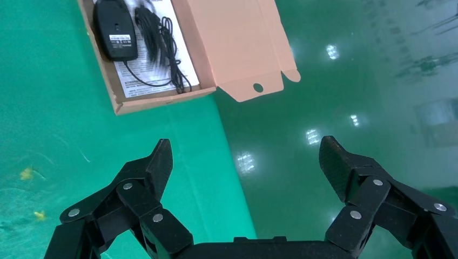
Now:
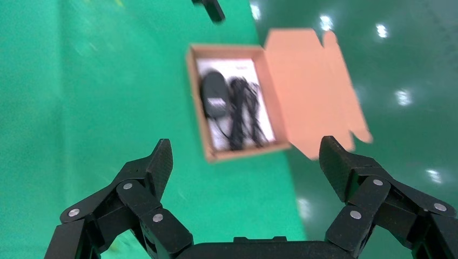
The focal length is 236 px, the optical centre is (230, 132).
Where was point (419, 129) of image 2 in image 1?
[344, 70]
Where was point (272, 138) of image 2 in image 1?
[196, 82]
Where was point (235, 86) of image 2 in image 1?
[144, 20]
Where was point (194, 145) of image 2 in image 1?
[94, 95]
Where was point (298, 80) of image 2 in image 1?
[222, 13]
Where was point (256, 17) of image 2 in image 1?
out of view
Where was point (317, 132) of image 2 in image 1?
[246, 74]
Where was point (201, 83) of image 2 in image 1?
[94, 14]
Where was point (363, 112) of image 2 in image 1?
[293, 52]
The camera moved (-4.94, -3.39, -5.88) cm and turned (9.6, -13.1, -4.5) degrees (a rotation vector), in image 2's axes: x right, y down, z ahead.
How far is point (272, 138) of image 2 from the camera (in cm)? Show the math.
Match in image 1: (196, 82)
Lens distortion: small
Without the rotation = (196, 82) rotated by (-9.6, 13.1, 4.5) degrees = (253, 122)
Disparity in x = 253 - 272 = -19 px
Pixels from centre = 253 - 230 = 23 px
Depth = (focal length × move right - pixels from centre × move ahead) / disparity = (236 × (-4.94) - 23 × (-5.88)) / (-19) = (-1165.84 - (-135.24)) / (-19) = -1030.6 / (-19) = 54.2 cm
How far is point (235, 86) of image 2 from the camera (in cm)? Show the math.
Match in image 1: (144, 20)
Lens distortion: small
Without the rotation = (144, 20) rotated by (-9.6, 13.1, 4.5) degrees = (211, 66)
Disparity in x = 211 - 235 = -24 px
Pixels from centre = 211 - 230 = -19 px
Depth = (focal length × move right - pixels from centre × move ahead) / disparity = (236 × (-4.94) - (-19) × (-5.88)) / (-24) = (-1165.84 - 111.72) / (-24) = -1277.56 / (-24) = 53.2 cm
